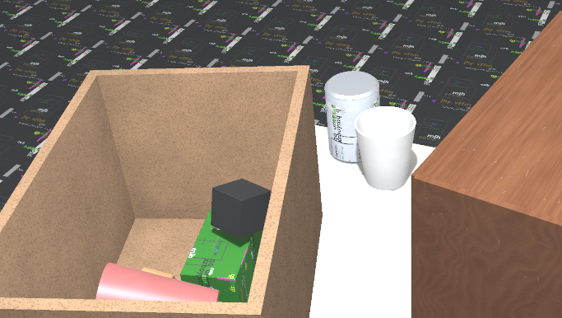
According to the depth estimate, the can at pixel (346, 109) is 106.2 cm from the camera.
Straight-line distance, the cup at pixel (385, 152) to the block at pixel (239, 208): 24.5 cm.
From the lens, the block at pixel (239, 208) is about 85.0 cm away.
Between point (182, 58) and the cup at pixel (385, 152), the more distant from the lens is point (182, 58).
